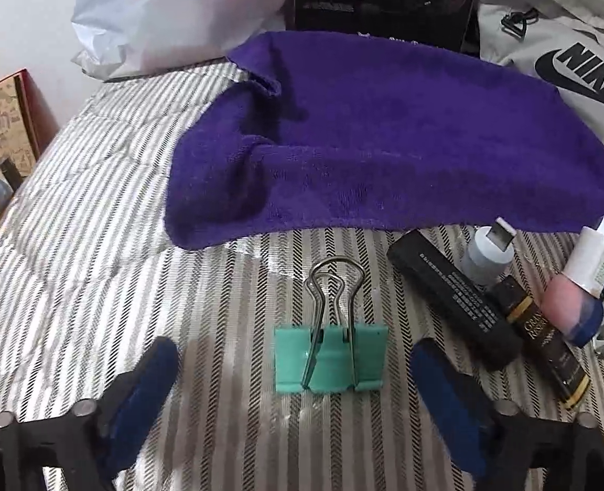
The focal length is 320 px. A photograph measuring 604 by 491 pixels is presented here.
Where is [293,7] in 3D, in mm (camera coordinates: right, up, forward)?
(-8, 266, 288)

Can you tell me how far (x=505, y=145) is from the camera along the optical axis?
0.218 meters

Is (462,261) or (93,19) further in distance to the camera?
(93,19)

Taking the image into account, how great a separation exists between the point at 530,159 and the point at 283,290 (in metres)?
0.229

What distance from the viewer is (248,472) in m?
0.095

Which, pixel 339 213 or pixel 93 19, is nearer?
pixel 339 213

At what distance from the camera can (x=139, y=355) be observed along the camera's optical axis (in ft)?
0.391

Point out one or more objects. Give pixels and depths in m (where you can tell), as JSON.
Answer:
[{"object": "black bar", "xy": [451, 295], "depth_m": 0.130}, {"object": "teal binder clip", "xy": [331, 358], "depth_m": 0.111}, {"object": "dark gold-trimmed tube", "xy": [543, 351], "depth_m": 0.113}, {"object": "purple towel", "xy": [395, 146]}]

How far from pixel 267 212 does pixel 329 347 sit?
7.4 cm

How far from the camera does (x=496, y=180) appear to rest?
0.466 feet

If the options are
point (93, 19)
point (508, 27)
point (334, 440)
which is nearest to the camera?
point (334, 440)

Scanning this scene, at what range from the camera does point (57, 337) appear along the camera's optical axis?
0.393 ft

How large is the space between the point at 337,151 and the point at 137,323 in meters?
0.119

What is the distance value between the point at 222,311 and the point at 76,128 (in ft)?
0.785

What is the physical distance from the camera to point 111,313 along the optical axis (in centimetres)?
13.0

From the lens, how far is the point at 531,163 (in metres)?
0.207

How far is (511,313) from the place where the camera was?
4.96 inches

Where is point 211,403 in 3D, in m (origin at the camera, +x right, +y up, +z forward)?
(-0.035, -0.061, 0.110)
